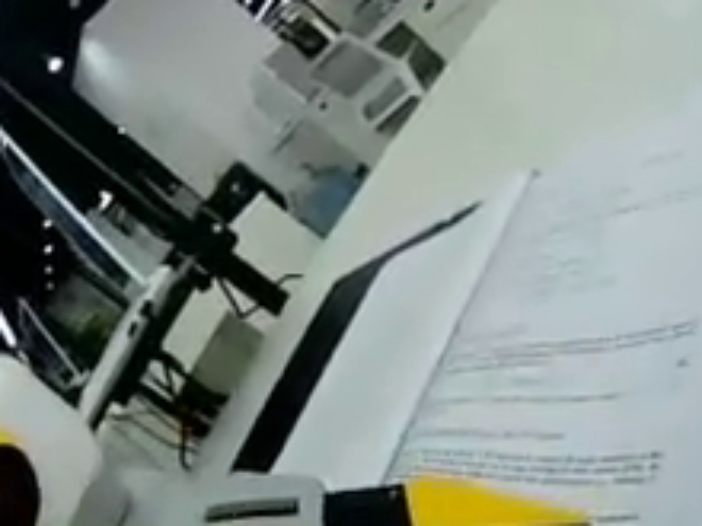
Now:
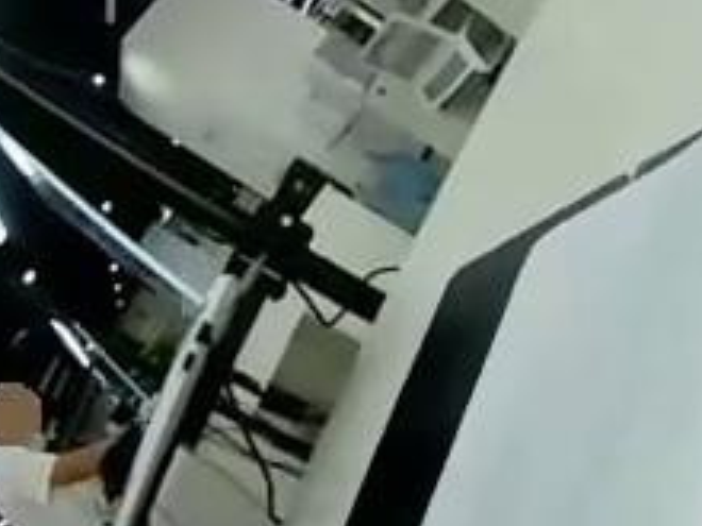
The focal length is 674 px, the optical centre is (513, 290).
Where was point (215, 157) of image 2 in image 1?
[159, 152]
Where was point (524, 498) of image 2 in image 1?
[334, 426]
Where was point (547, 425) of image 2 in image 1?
[355, 384]
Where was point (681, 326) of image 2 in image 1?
[427, 326]
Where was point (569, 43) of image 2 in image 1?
[451, 109]
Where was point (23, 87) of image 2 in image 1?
[14, 95]
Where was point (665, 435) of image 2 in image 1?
[402, 385]
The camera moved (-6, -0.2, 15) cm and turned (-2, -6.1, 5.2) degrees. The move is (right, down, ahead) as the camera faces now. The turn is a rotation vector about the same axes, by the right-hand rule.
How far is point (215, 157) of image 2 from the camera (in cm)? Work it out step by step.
Match in image 1: (159, 152)
Lens distortion: too large to triangulate
Estimated depth ~ 437.2 cm
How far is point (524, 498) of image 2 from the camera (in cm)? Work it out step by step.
Match in image 1: (334, 426)
Lens distortion: too large to triangulate
Estimated depth ~ 23.4 cm
